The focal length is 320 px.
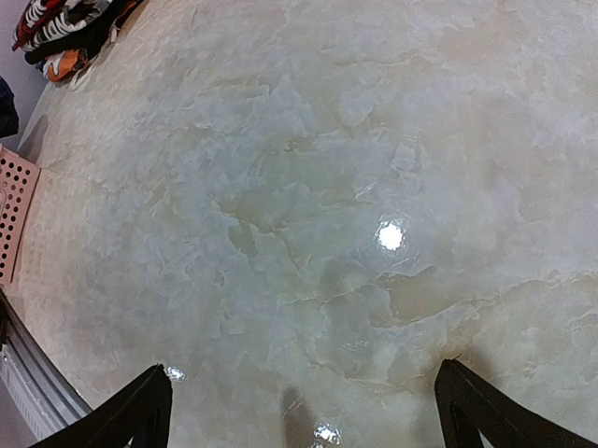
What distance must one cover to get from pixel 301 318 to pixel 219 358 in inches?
2.51

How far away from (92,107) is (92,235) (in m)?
0.202

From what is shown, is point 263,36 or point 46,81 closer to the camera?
point 263,36

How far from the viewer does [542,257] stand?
5.34 inches

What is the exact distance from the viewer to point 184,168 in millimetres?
243

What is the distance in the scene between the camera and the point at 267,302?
18.7cm

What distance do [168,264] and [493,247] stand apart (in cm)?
21.6

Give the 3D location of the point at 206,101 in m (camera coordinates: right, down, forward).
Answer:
(-0.081, -0.106, 0.256)

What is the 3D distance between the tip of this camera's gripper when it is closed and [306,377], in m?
0.082

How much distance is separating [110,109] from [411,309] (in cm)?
38.3

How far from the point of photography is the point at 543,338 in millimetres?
125

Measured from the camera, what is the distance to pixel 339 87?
20.9 centimetres

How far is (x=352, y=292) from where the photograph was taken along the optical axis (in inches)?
6.72

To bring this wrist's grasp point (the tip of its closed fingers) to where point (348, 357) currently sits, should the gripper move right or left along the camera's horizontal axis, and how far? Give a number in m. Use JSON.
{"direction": "right", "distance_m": 0.025}

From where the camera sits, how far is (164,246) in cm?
23.0

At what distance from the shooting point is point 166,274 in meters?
0.222

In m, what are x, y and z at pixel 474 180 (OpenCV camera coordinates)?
(0.098, -0.024, 0.160)

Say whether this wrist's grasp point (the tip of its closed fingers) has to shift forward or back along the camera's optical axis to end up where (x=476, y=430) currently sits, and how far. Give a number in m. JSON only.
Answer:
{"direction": "back", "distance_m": 0.019}

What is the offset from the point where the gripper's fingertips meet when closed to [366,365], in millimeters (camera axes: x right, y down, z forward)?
(34, 24, 64)

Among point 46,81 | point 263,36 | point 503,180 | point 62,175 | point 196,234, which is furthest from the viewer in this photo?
point 46,81

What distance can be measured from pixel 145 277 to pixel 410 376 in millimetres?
203

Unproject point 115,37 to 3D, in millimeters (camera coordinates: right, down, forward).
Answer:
(-297, -297, 392)

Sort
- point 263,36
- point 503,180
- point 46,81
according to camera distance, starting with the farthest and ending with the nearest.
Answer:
point 46,81, point 263,36, point 503,180

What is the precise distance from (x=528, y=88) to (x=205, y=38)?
301 mm

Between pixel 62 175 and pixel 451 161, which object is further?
pixel 62 175

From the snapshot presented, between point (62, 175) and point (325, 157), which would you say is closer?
point (325, 157)

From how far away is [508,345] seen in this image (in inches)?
5.19
